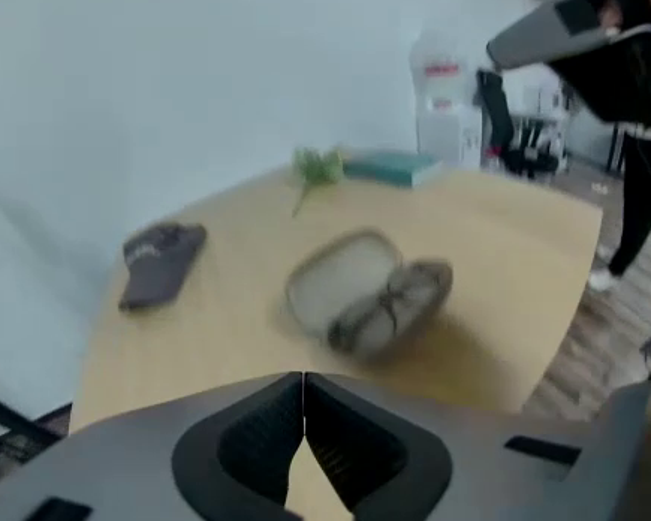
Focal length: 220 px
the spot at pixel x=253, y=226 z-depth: 541 millimeters.
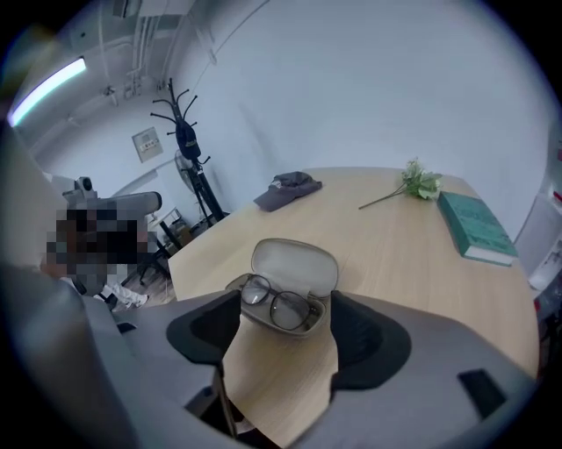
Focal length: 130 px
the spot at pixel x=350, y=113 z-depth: 611 millimeters.
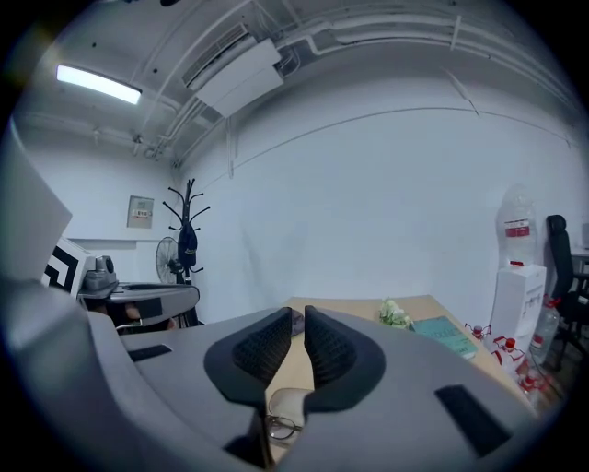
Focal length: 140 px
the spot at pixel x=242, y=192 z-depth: 1506 millimeters.
